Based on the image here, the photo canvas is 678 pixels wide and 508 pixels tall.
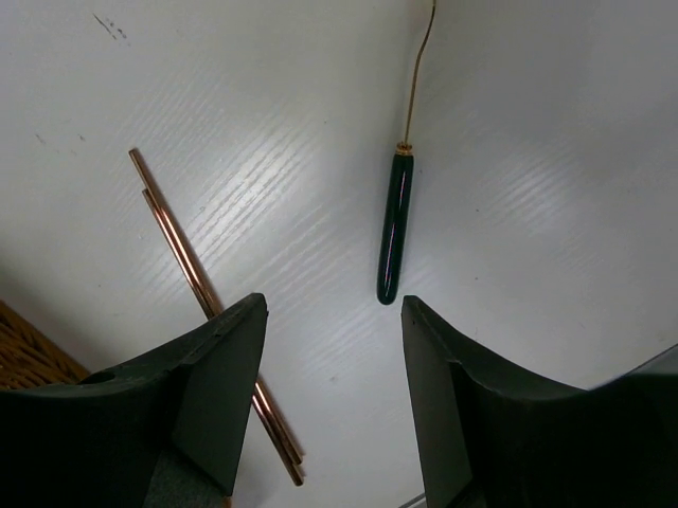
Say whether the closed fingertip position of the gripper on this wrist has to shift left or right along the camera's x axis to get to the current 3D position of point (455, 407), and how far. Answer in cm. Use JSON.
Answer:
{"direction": "right", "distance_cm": 2.5}

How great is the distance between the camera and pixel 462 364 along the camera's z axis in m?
0.083

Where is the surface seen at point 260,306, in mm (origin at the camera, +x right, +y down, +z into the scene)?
(-30, 19, 142)

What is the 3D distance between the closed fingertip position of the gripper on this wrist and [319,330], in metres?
0.108

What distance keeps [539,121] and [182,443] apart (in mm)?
200

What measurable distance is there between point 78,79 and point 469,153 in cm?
19.7

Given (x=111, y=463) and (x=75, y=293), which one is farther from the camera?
(x=75, y=293)

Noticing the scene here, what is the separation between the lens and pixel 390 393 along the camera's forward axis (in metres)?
0.269

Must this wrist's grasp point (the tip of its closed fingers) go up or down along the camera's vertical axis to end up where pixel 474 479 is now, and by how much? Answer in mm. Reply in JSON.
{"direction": "down", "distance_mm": 19}

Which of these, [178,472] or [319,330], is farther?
[319,330]

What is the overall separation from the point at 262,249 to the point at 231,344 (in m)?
0.130

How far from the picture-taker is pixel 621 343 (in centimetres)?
24.6

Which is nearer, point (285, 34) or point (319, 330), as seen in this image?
point (285, 34)

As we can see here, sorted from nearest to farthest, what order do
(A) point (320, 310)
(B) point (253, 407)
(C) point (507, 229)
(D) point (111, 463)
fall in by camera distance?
(D) point (111, 463)
(C) point (507, 229)
(A) point (320, 310)
(B) point (253, 407)

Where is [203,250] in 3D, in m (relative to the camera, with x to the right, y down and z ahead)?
(-0.082, 0.000, 0.236)

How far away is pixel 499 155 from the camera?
0.679 feet

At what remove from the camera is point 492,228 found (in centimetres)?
22.2

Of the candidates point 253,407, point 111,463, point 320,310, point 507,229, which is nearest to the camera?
point 111,463

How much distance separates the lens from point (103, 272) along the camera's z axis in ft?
0.802

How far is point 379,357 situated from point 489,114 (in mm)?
152

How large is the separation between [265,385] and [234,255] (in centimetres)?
9.3

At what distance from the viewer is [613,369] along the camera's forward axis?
254 mm

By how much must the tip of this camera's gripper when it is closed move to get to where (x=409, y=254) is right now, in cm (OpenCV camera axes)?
(4.0, -1.7, 8.1)

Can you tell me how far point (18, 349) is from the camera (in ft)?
0.811

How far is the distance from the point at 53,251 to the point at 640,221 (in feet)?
1.075

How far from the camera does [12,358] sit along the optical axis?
0.791ft

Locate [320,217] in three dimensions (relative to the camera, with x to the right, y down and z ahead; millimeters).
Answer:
(-15, -18, 225)
